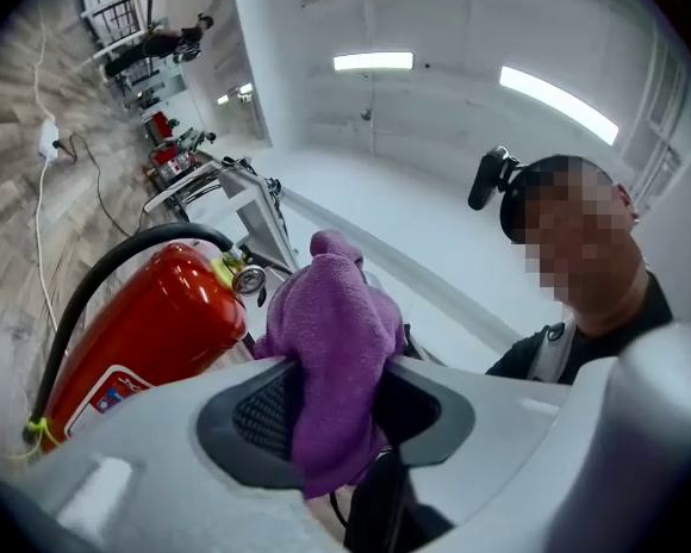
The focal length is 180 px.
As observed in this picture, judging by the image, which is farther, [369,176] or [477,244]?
[369,176]

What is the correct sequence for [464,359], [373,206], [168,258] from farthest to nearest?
1. [373,206]
2. [464,359]
3. [168,258]

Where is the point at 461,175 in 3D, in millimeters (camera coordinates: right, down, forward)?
(1550, -1308, 1981)

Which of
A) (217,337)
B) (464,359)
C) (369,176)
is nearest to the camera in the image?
(217,337)

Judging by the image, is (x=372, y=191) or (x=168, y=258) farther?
(x=372, y=191)

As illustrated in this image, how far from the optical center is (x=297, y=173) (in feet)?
7.99

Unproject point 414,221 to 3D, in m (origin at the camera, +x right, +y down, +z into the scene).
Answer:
(0.711, -0.567, 1.770)

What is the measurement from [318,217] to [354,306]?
2.13 metres

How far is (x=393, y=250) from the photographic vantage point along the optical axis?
1.60 meters

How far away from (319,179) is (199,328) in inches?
101.57

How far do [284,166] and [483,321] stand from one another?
3359mm

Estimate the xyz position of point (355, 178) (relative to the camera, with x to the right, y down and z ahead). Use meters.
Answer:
(0.148, -1.327, 2.254)

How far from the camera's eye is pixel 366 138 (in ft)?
8.19

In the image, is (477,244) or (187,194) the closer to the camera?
(477,244)

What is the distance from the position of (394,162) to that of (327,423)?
313.1cm

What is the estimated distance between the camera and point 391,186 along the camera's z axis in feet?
6.96

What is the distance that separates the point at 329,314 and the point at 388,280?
1.53 meters

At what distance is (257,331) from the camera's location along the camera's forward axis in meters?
1.35

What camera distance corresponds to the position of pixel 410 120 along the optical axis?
1951 millimetres

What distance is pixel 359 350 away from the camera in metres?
0.08

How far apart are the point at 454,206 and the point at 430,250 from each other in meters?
0.84

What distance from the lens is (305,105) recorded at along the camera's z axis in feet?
8.71

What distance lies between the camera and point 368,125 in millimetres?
2294
